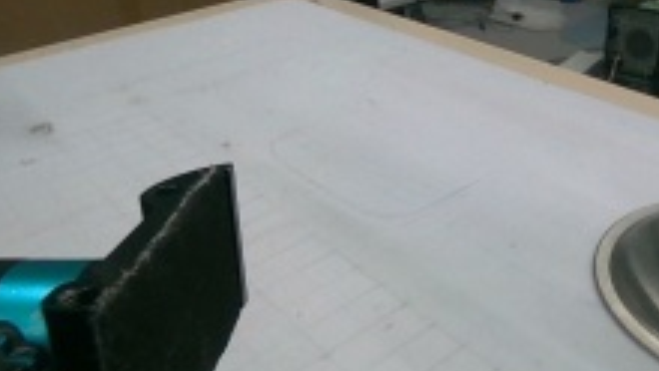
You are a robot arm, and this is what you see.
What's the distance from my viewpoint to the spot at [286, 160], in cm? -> 45.1 cm
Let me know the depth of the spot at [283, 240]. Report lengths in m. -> 0.371 m
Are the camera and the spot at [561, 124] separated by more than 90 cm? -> no
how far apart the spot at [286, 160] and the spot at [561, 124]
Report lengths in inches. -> 7.8 in
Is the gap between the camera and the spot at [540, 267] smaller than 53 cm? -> yes
